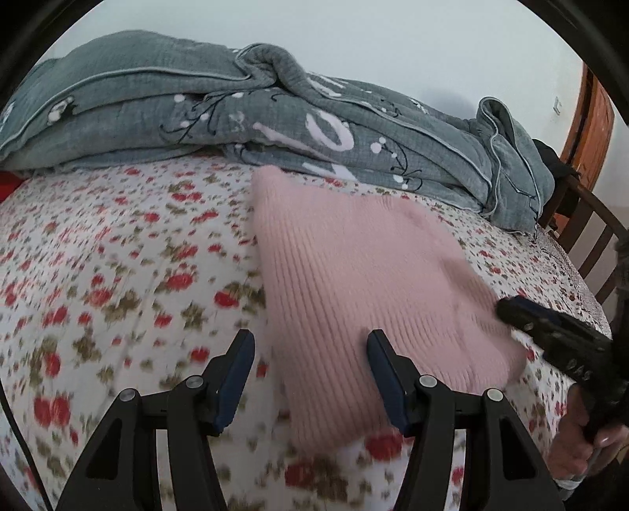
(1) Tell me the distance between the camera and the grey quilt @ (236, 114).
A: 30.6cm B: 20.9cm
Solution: A
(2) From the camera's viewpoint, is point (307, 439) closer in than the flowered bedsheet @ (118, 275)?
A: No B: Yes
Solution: B
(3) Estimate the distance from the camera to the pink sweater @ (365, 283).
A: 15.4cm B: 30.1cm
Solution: A
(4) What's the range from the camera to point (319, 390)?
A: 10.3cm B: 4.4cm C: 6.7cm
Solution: A
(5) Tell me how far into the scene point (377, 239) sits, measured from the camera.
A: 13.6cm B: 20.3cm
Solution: B
